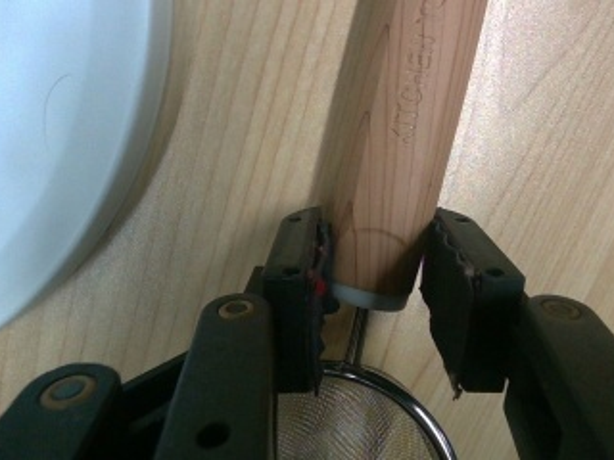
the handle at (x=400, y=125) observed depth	79 mm
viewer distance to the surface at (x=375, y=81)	79 mm
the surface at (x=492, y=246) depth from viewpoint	77 mm
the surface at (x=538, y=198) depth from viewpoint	113 mm
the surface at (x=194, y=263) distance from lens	115 mm
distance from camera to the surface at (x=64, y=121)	96 mm
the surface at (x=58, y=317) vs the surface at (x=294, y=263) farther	the surface at (x=58, y=317)
